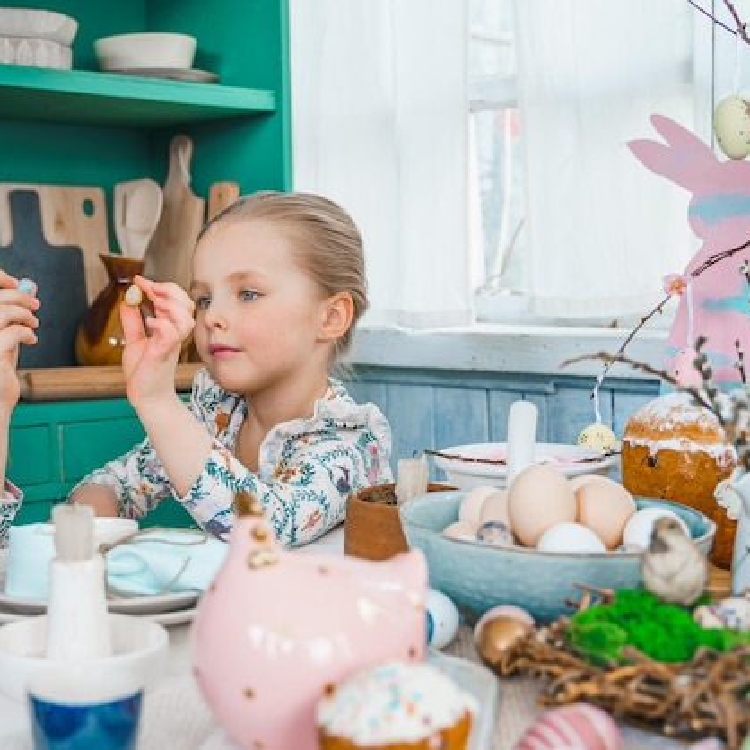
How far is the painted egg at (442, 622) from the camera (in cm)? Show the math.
Edges: (437, 589), (441, 648)
Actual size across the line of sight ~ 4.3 cm
Size in the image = sqrt((441 - 437)**2 + (648 - 589)**2) = 59 px
Focal length ~ 1250 px
Depth = focal length * actual size / size in the image = 1250 * 4.3 / 59 = 91.1 cm
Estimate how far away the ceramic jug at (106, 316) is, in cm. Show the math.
Edges: (120, 255), (94, 366)
Actual size across the line of sight ~ 24.9 cm
Size in the image = sqrt((120 - 94)**2 + (366 - 255)**2) = 114 px
Depth = focal length * actual size / size in the image = 1250 * 24.9 / 114 = 273.0 cm
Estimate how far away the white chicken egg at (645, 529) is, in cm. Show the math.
Edges: (622, 549), (686, 524)
Actual size across the line of sight ~ 4.9 cm
Size in the image = sqrt((686 - 622)**2 + (549 - 524)**2) = 69 px
Depth = focal length * actual size / size in the image = 1250 * 4.9 / 69 = 88.8 cm
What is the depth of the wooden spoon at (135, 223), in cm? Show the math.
Edges: (138, 179), (138, 259)
Actual size across the line of sight ~ 19.0 cm
Size in the image = 259 - 179 = 80 px
Depth = focal length * actual size / size in the image = 1250 * 19.0 / 80 = 296.9 cm
